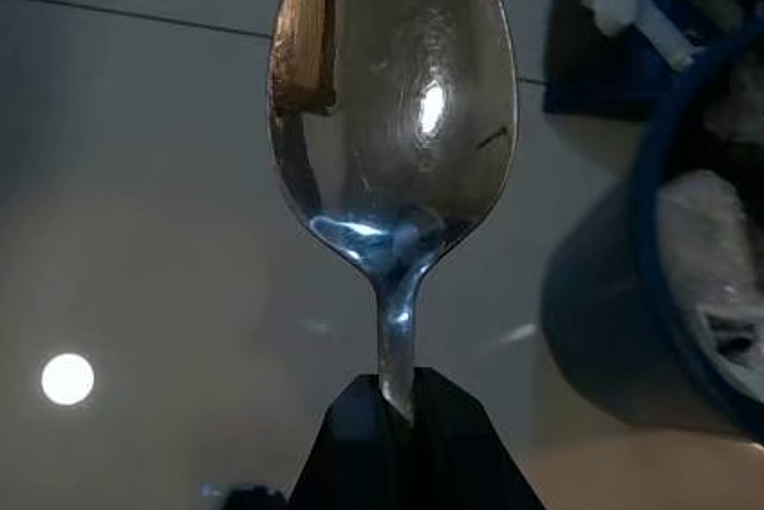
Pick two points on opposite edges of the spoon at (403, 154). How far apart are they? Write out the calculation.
Physical size ≈ 3.9 cm
Edge pixels: (273, 154), (513, 154)
Apparent size = 513 − 273 = 240 px
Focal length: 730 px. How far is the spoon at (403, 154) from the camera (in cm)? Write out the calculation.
Depth = focal length × physical size / apparent size = 730 × 3.9 / 240 = 11.9 cm
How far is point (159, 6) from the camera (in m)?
0.712
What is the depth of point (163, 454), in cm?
64.0
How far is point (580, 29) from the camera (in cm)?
66.7
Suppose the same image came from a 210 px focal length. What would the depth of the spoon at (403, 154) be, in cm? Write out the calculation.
Depth = focal length × physical size / apparent size = 210 × 3.9 / 240 = 3.4 cm
